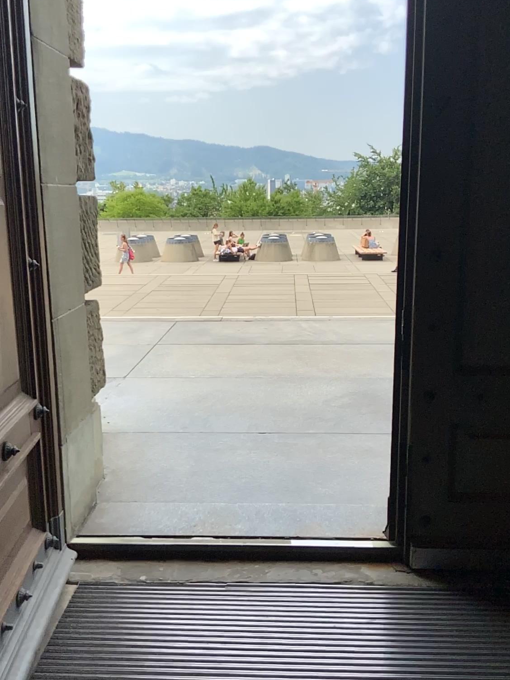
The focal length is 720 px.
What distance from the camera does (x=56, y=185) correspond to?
275 cm

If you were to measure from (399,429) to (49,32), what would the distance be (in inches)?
77.4

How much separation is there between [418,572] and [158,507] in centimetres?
121

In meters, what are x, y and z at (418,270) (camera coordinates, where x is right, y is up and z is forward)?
(0.60, 0.25, 2.64)

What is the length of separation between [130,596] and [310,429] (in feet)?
6.52

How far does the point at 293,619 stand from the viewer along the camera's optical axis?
250 centimetres

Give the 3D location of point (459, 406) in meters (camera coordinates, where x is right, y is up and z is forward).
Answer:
(0.77, -0.25, 2.73)

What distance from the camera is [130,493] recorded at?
11.4 ft

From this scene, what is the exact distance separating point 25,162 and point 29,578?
1398 mm

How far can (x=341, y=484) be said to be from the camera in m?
3.57

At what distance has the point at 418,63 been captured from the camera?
2.47m

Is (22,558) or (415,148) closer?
(22,558)

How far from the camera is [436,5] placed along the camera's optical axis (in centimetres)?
244

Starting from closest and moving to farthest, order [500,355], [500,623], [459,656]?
[459,656] < [500,623] < [500,355]

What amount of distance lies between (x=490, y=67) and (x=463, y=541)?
175 centimetres

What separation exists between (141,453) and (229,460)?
50 centimetres

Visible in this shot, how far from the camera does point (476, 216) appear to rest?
8.46ft

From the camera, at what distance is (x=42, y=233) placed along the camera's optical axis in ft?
8.44

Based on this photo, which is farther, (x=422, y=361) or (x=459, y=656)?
(x=422, y=361)

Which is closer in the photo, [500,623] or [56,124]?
[500,623]

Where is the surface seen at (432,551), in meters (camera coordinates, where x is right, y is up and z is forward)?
(0.69, -0.83, 2.81)

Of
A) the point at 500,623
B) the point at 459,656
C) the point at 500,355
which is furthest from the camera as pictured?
the point at 500,355

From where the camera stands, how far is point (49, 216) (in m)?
2.65
